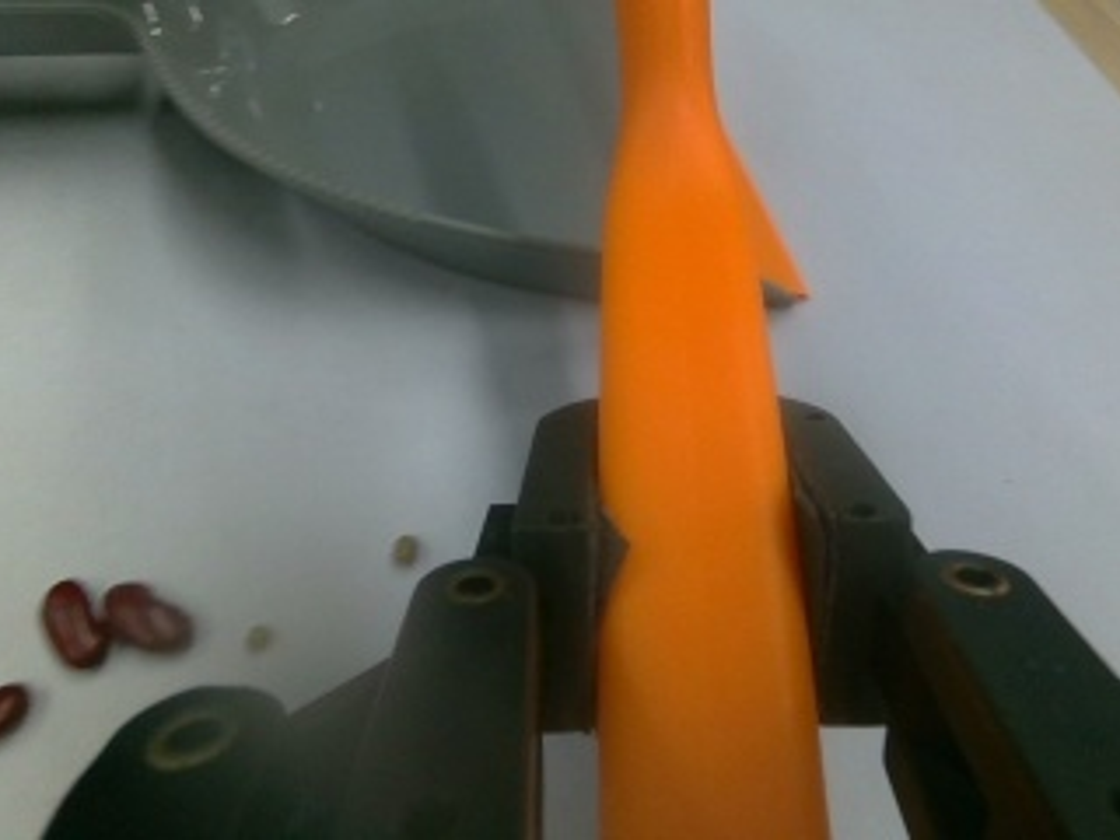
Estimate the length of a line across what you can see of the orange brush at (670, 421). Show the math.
True size ~ 2.0 cm
Opposite edges: (601, 424), (779, 417)
Apparent size = sqrt((779 - 601)**2 + (424 - 417)**2) = 178 px
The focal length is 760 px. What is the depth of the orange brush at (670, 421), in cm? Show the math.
Depth = focal length * true size / apparent size = 760 * 2.0 / 178 = 8.5 cm
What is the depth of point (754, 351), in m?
0.088
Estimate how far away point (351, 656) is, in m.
0.133
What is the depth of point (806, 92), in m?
0.254
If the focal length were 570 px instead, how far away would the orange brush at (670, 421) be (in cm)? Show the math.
Depth = focal length * true size / apparent size = 570 * 2.0 / 178 = 6.4 cm
